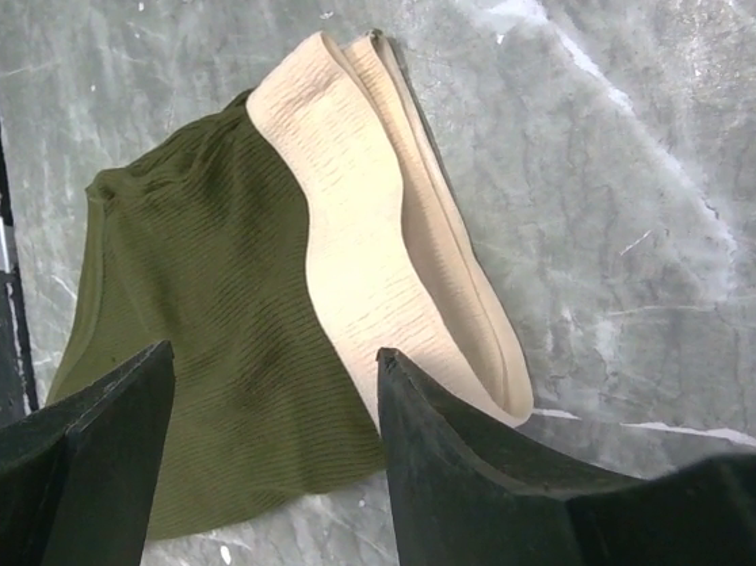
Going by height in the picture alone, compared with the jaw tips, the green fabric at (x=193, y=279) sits higher.
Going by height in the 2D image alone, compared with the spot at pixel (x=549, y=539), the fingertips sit higher.
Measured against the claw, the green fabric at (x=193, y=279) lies left.
